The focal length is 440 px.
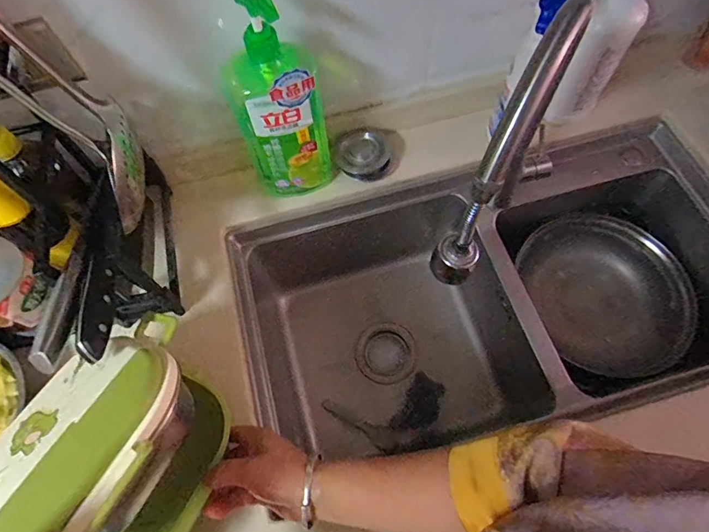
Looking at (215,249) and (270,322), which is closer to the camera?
(215,249)

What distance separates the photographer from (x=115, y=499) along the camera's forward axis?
30.8cm

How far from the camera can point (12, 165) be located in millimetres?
469

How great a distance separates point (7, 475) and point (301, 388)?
43.1 cm

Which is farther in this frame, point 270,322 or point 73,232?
point 270,322

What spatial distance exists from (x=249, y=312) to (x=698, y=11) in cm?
84.0

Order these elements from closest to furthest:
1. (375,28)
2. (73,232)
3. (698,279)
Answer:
(73,232) < (375,28) < (698,279)

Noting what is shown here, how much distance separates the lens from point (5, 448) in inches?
15.36

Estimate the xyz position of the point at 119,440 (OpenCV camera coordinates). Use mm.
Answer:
(-203, 150, 378)

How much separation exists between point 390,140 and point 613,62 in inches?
12.66

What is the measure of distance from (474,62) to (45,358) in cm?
63.4

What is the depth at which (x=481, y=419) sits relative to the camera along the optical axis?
2.340 feet

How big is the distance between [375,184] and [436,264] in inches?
8.20

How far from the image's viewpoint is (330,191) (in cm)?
66.0

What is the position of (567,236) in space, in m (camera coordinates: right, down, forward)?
(0.402, -0.055, 0.826)

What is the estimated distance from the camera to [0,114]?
459 mm

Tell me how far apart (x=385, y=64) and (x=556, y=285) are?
0.53 meters

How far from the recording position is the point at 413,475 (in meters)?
0.39

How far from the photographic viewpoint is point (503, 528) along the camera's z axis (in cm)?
32.9

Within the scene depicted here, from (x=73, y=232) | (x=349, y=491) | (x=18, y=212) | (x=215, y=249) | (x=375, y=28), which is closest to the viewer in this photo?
(x=349, y=491)

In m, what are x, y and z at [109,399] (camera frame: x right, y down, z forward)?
(-0.212, 0.116, 0.378)

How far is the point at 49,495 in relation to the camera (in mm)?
352

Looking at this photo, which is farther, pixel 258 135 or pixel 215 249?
pixel 215 249
